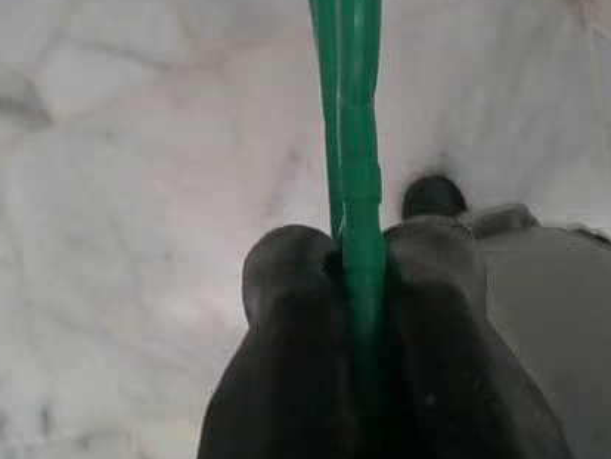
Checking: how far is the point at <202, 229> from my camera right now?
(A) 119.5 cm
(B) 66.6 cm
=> (B) 66.6 cm
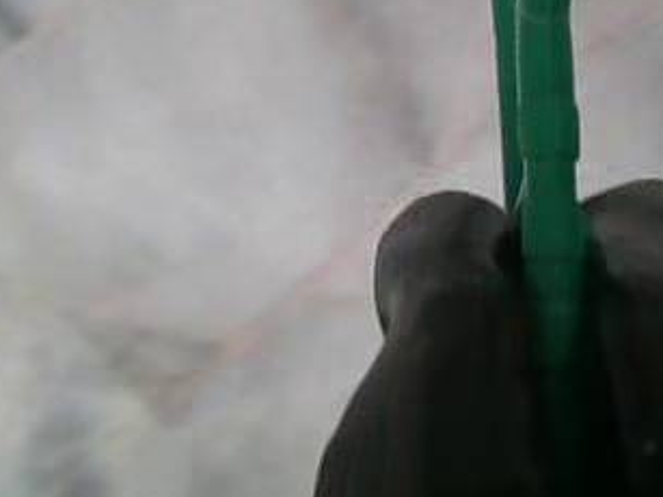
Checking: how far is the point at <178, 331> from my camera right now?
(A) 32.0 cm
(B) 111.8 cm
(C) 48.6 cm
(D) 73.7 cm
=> (D) 73.7 cm
